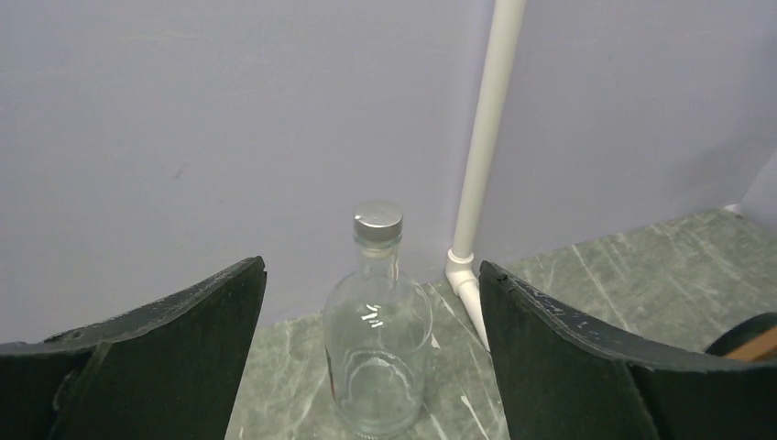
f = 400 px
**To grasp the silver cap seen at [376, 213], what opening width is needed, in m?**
Probably around 0.031 m.

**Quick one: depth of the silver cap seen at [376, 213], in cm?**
About 26.4 cm from the camera.

